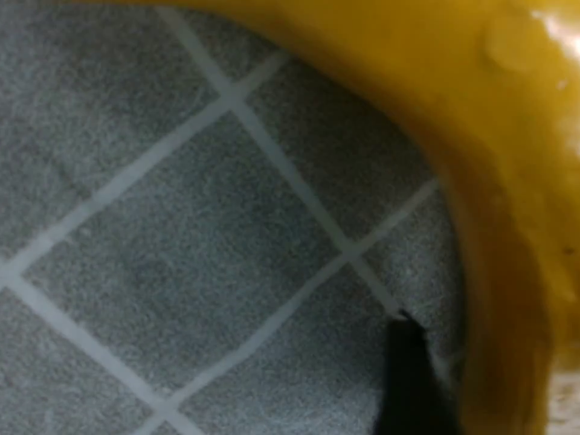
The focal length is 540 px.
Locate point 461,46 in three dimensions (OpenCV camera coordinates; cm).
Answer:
(2.4, -2.4, 7.5)

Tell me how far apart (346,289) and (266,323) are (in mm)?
19

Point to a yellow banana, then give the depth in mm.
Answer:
(531,151), 78 mm

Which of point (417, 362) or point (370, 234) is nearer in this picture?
point (417, 362)

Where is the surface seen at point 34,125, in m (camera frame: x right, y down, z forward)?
(-0.044, -0.016, 0.098)

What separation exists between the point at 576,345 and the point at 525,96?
0.043 m

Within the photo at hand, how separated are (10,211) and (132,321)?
30mm

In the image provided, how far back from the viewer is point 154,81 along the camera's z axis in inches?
3.98

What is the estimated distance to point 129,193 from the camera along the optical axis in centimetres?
10.5

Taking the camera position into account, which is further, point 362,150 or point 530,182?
point 362,150

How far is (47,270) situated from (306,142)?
5.5 centimetres

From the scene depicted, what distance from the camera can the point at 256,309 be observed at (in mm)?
117

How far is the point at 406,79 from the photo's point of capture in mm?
80

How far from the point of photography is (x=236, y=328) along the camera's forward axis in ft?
0.384

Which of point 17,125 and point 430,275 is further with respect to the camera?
point 430,275

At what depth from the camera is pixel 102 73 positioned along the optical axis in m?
0.099

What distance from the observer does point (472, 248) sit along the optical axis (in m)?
0.099

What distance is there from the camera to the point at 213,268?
0.369ft
